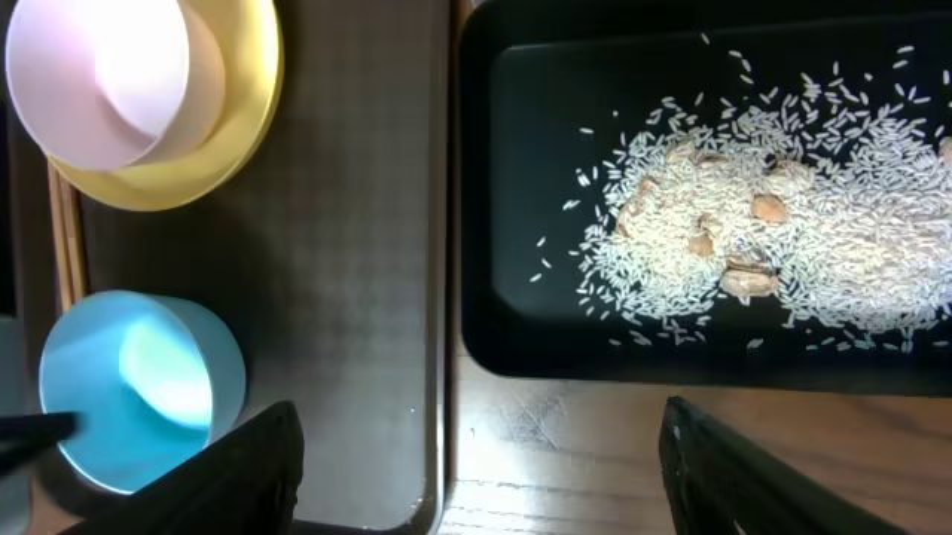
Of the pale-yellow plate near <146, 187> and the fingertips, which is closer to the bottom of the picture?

the fingertips

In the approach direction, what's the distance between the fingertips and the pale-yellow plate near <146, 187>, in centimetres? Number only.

22.7

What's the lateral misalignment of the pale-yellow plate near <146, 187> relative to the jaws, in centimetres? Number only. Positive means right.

-21.0

